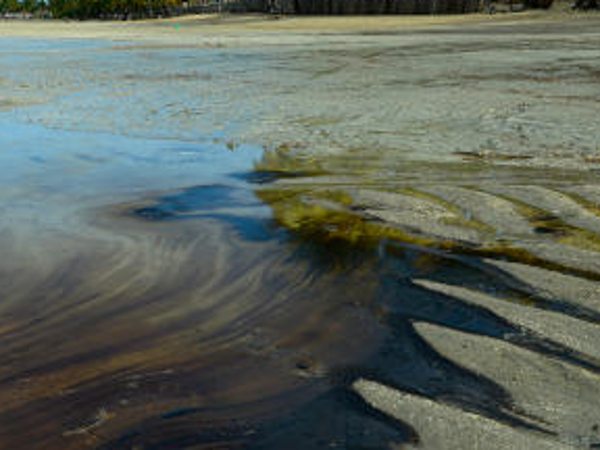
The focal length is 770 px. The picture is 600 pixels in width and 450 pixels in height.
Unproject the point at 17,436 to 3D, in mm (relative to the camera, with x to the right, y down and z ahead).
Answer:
(-509, 385, 1342)

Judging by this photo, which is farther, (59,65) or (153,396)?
(59,65)

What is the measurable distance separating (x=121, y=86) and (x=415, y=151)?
405 centimetres

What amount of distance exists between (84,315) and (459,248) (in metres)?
1.18

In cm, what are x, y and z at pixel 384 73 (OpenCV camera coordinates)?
(78, -144, 765)

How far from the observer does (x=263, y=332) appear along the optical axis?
6.15 ft

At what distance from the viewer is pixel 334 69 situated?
8280 millimetres

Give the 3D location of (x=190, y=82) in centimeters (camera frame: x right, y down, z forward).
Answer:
(-108, -140, 754)

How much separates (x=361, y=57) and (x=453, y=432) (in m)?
8.74

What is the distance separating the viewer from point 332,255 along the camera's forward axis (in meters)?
2.47

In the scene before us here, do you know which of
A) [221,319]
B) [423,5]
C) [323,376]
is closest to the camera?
[323,376]

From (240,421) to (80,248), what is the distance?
1306 millimetres

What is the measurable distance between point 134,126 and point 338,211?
8.45 ft

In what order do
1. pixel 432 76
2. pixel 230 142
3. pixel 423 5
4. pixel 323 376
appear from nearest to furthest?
pixel 323 376 → pixel 230 142 → pixel 432 76 → pixel 423 5

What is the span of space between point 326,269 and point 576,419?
3.24 feet

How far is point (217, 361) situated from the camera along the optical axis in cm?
169

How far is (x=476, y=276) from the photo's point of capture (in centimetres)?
224

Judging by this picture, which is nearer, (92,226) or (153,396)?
(153,396)

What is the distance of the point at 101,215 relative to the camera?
2.94 meters

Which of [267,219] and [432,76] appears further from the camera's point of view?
[432,76]

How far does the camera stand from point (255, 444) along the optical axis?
134 centimetres

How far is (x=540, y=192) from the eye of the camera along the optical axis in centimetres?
317

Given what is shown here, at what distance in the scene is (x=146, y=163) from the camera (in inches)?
156
